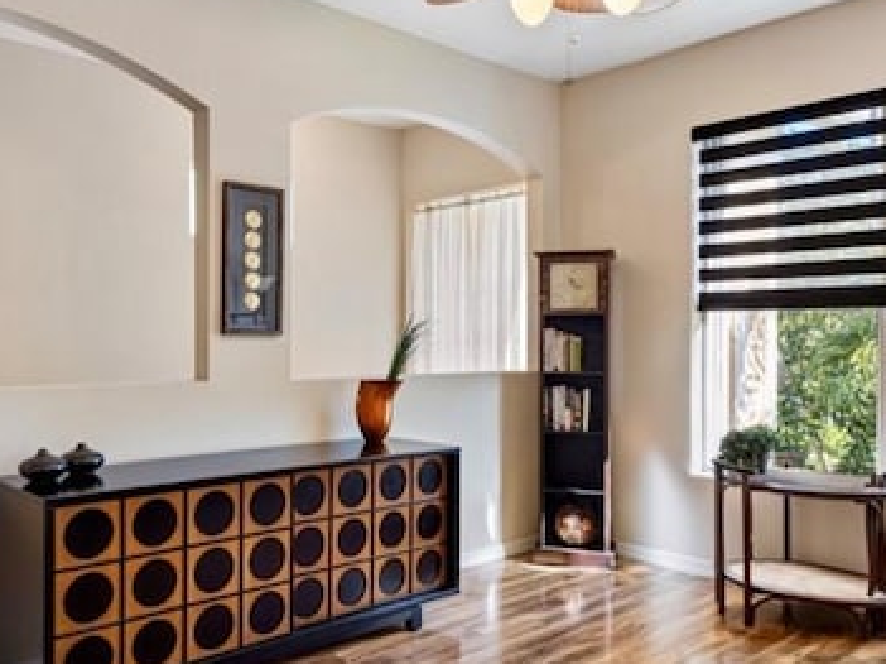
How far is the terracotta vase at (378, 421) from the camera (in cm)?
359.6
